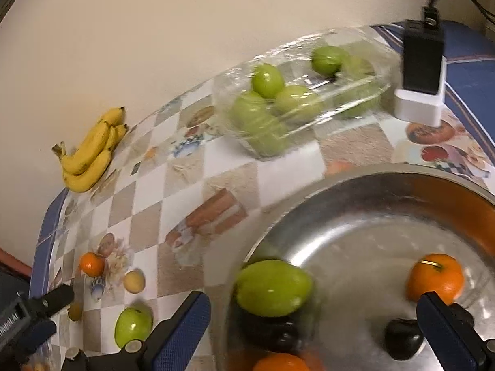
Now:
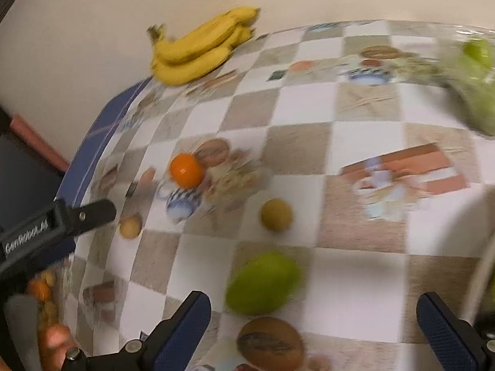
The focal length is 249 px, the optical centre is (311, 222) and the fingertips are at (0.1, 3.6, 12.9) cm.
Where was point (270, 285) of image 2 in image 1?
[132, 331]
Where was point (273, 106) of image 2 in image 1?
[132, 198]
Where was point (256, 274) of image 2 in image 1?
[121, 323]
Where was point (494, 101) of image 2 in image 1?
[261, 125]
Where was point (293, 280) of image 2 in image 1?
[147, 324]
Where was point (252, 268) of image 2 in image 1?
[120, 320]
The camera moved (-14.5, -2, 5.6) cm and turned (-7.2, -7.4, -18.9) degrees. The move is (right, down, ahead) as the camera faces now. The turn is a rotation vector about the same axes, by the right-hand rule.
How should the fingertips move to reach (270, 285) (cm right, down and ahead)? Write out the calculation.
In image 1: (132, 331)
Lens distortion: too large to triangulate
Depth by eye ≈ 14.6 cm
Right of the camera = (x - centre x) * depth / focal length = (270 - 311) * 14.6 / 249 = -2.4 cm
Down from the camera = (y - centre y) * depth / focal length = (285 - 222) * 14.6 / 249 = 3.7 cm
From the fingertips = (right, down, depth) - fingertips = (-2.4, 3.7, 14.6) - (0.1, 3.6, 12.9) = (-2.5, 0.1, 1.7) cm
Between the fingers? no
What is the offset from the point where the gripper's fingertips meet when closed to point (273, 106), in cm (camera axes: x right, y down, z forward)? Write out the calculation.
In image 1: (132, 198)
Lens distortion: too large to triangulate
Depth by eye ≈ 25.0 cm
Right of the camera ≈ -4.3 cm
Down from the camera ≈ -12.7 cm
From the fingertips = (right, down, depth) - fingertips = (-4.3, -12.7, 25.0) - (0.1, 3.6, 12.9) = (-4.4, -16.3, 12.1) cm
Between the fingers? no
